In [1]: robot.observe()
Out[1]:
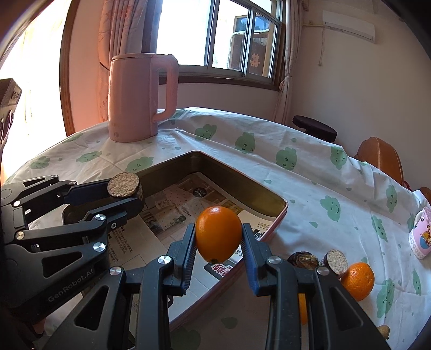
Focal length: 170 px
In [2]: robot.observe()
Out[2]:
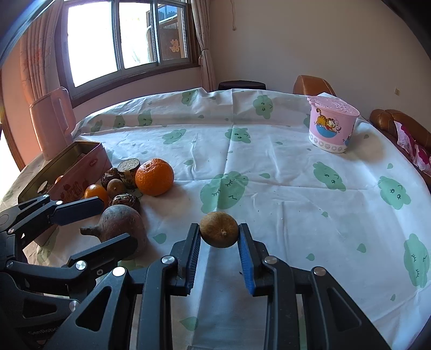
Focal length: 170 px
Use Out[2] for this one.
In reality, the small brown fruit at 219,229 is 26 millimeters wide.
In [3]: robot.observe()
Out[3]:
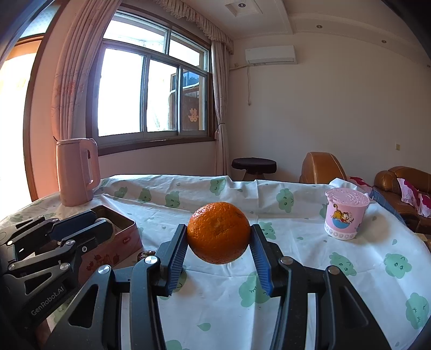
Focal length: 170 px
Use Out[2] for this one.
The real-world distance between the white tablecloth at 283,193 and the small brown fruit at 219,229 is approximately 103 millimeters.
